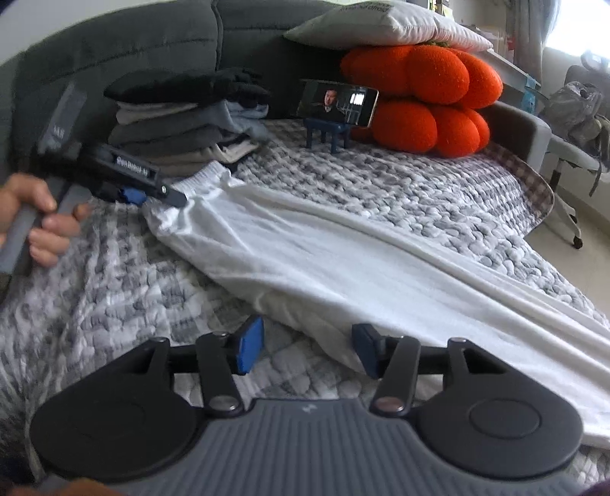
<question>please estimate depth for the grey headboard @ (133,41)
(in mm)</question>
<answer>About 429 mm.</answer>
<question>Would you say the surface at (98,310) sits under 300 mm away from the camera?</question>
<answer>Yes.</answer>
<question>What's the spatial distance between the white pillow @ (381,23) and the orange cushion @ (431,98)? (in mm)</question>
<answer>About 168 mm.</answer>
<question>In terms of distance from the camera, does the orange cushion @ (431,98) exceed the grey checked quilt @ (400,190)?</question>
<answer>Yes.</answer>
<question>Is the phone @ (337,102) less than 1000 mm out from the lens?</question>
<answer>Yes.</answer>
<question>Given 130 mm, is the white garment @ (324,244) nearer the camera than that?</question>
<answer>No.</answer>
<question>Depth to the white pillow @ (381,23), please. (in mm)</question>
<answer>About 357 mm.</answer>
